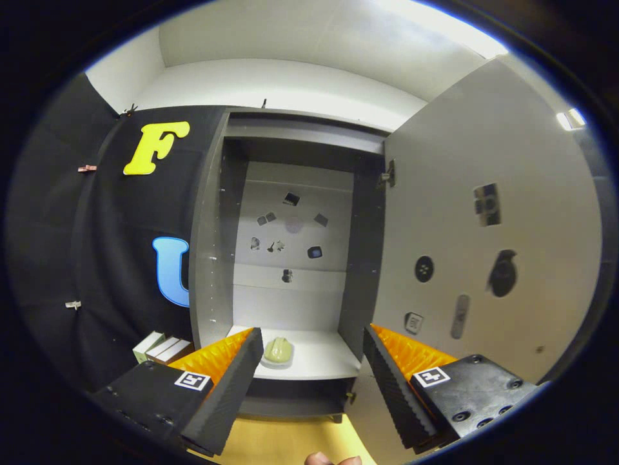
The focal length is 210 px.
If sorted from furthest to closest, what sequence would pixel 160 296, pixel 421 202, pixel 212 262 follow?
pixel 160 296 > pixel 212 262 > pixel 421 202

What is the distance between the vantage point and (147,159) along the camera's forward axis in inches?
25.48

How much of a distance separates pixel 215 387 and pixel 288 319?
621 millimetres

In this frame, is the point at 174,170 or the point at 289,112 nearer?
the point at 289,112

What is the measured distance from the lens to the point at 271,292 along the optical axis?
631 mm

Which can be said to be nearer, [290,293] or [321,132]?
[321,132]

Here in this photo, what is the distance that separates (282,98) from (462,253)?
1.17m

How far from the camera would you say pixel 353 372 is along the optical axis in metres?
0.38

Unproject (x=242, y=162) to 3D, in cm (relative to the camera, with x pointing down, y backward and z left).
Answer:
(-23.5, -56.4, 19.6)

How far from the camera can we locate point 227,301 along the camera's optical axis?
0.53 metres

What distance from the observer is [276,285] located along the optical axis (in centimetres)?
63.7

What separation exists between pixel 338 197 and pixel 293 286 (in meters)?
0.37

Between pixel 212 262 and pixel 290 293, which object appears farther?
pixel 290 293

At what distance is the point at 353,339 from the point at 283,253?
36.3 cm

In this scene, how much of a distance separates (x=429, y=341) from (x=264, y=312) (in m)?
0.53

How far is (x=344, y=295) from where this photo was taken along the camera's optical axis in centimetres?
64.5

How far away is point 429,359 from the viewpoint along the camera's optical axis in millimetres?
76

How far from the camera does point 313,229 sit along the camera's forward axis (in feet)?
2.24

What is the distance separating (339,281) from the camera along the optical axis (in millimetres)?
665

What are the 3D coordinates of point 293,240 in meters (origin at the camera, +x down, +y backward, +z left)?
(0.029, -0.669, 0.050)

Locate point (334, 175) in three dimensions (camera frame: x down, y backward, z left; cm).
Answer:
(-22.7, -70.3, -8.5)

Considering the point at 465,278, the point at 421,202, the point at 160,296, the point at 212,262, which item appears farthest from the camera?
the point at 160,296

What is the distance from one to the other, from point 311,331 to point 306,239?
0.35 m
